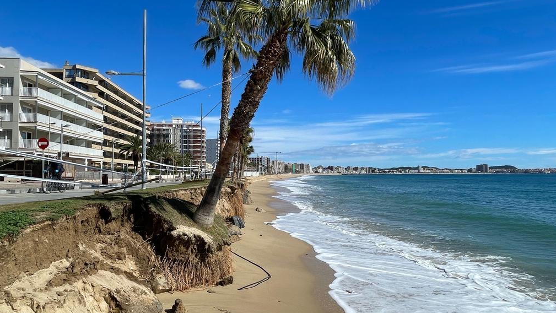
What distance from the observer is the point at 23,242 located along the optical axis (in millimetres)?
4362

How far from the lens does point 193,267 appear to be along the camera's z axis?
680 centimetres

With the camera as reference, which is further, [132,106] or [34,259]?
[132,106]

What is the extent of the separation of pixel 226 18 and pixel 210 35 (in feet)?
30.3

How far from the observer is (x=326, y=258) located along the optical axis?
11006 millimetres

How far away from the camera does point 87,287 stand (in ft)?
15.5

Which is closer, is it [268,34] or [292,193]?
[268,34]

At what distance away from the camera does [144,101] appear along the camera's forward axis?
12432 mm

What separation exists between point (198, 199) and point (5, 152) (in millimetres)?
6457

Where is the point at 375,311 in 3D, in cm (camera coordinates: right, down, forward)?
(181, 288, 682)

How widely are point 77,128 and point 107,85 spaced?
2827 centimetres

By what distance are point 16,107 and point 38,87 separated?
3878mm

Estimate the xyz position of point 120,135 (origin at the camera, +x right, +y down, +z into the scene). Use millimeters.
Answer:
(-29892, -3906, 70400)

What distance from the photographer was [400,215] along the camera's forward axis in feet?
78.5

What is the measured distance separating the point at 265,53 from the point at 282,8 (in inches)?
39.7

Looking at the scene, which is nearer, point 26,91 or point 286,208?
point 286,208

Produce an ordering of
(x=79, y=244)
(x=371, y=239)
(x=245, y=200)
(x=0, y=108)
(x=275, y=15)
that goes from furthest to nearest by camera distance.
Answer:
(x=0, y=108)
(x=245, y=200)
(x=371, y=239)
(x=275, y=15)
(x=79, y=244)

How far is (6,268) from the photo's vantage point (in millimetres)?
4006

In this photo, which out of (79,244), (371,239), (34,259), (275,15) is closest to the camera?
(34,259)

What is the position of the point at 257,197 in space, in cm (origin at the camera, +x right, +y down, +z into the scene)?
(-200, 404, 3621)

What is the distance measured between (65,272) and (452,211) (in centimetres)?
2627

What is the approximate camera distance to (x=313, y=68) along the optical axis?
9.13 m

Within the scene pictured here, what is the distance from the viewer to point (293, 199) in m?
36.4
